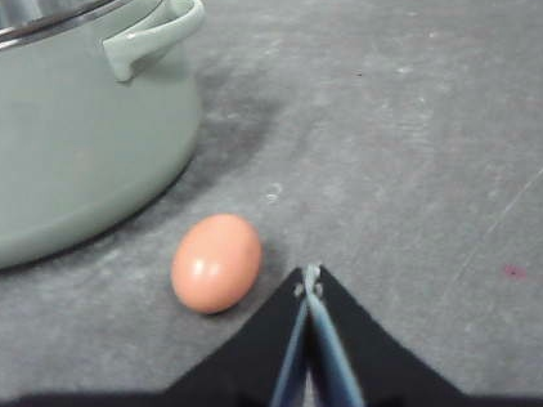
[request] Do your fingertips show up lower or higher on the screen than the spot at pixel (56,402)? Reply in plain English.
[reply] The fingertips are higher in the picture.
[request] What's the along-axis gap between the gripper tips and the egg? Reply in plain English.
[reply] Looks like 5.2 in.
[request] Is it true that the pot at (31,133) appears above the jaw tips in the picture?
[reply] Yes.
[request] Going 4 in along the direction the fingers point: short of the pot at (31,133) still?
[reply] Yes
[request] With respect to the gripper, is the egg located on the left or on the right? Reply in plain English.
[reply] I'd say left.
